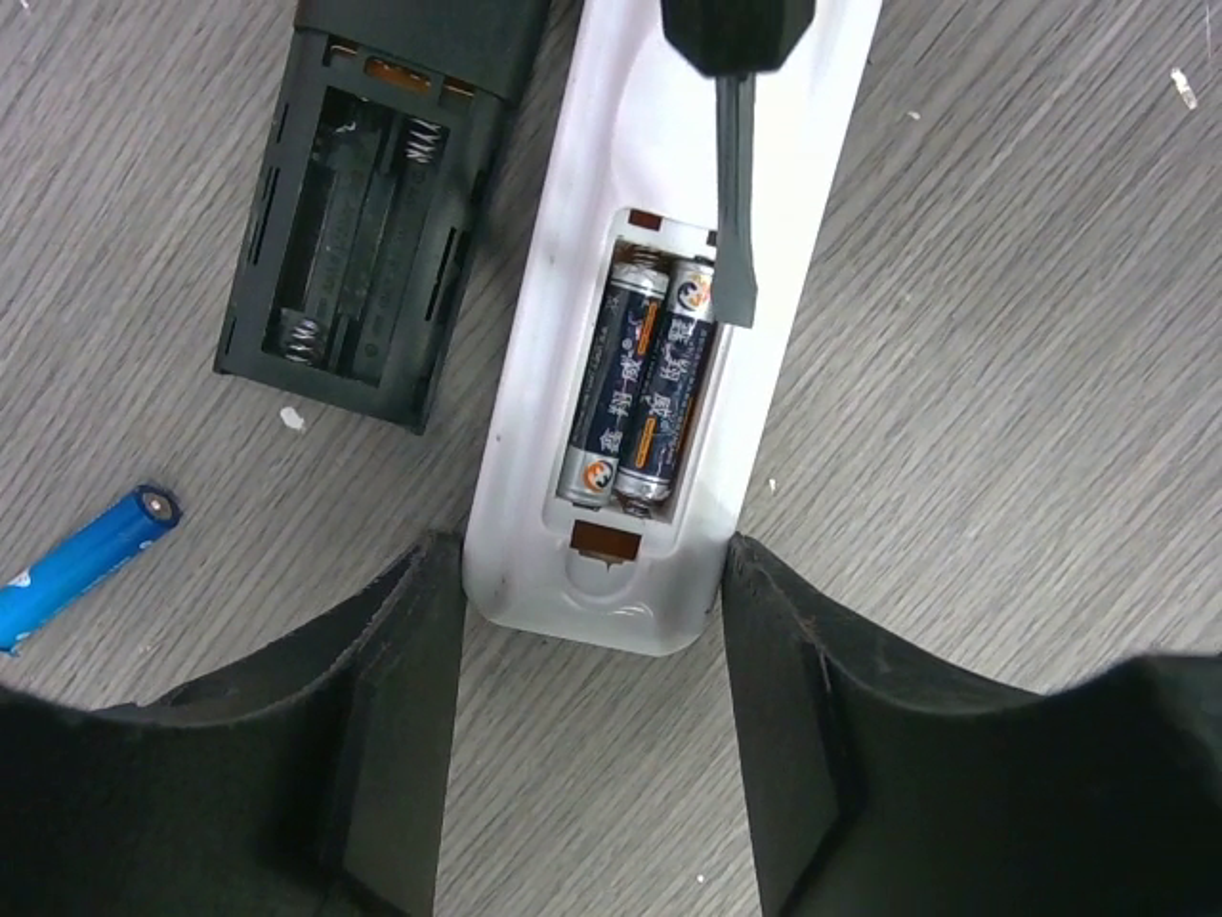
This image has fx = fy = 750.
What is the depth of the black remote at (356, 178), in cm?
12.5
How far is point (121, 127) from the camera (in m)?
0.135
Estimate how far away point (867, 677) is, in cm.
7.9
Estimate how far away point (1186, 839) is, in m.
0.036
